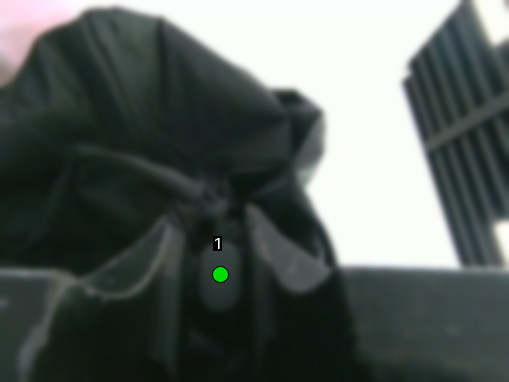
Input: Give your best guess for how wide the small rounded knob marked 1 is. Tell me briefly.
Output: Somewhere near 1.3 centimetres.
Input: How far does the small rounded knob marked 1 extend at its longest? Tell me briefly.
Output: 2.2 centimetres or so.
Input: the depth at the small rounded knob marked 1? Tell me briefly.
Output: About 11.0 centimetres from the camera.
